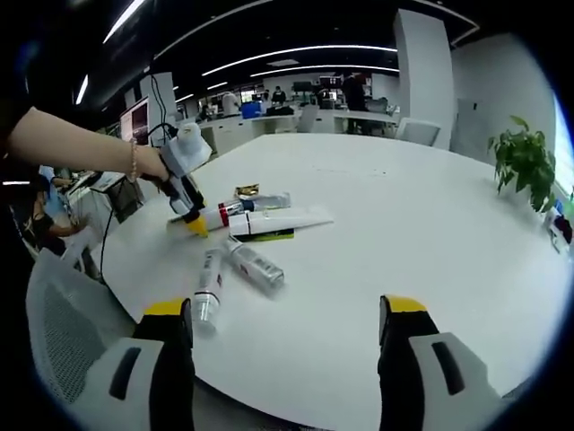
how far is it the surface at (150,248) to the round white table at (430,233)
(Unit: centimetres)
Answer:
57.7 cm
how far is it the surface at (150,160) to the surface at (395,87)
(Unit: centimetres)
Answer:
676.2 cm
how far is it the surface at (247,128) to the surface at (260,193)
(Unit: centimetres)
Answer:
245.3 cm
how far is it the surface at (282,159) to the surface at (369,270)
(Unit: centimetres)
Answer:
55.4 cm
By what amount is the surface at (247,128) deeper than the surface at (260,193) in centimetres?
Answer:
206.9 cm
What's the distance to the surface at (282,159) from the camera position in centimetres?
Answer:
69.8 cm
Estimate the camera's range to the round white table at (430,233). (Unit: centimetres)
Answer:
28.4 cm
